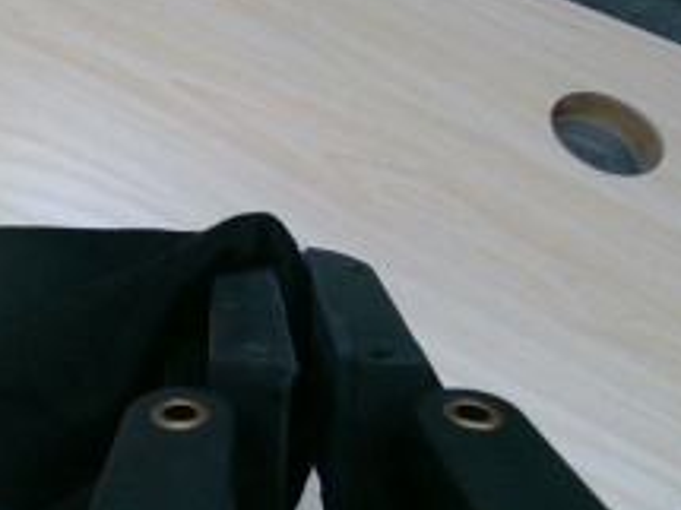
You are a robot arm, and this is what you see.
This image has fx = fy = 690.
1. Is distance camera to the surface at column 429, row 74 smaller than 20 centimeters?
No
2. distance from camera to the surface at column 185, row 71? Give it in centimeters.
29.0 centimeters
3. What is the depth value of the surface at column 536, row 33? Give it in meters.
0.354 meters
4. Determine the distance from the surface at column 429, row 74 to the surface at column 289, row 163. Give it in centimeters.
8.7 centimeters
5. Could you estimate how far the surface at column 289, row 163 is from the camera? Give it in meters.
0.274 meters
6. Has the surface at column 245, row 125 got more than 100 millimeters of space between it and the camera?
Yes
